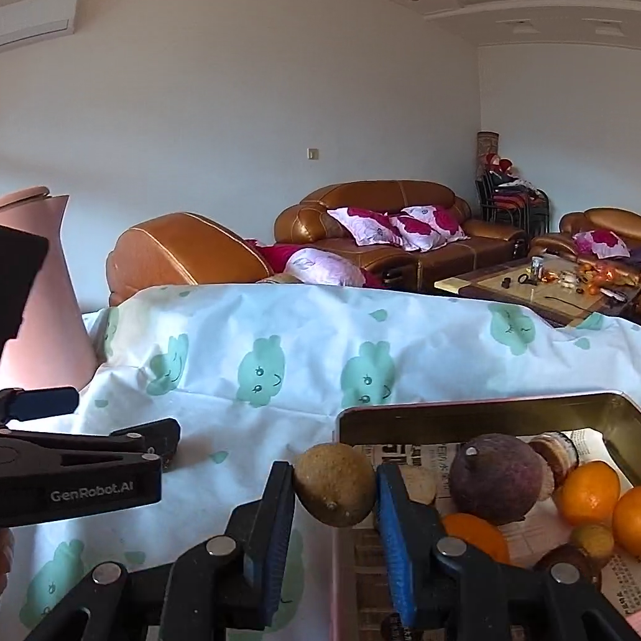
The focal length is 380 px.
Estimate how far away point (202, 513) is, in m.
0.205
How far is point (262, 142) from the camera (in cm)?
228.8
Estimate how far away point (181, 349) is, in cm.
33.9
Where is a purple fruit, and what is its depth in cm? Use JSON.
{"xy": [498, 479], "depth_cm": 16.5}
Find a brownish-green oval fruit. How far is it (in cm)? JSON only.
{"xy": [335, 497], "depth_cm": 10.9}
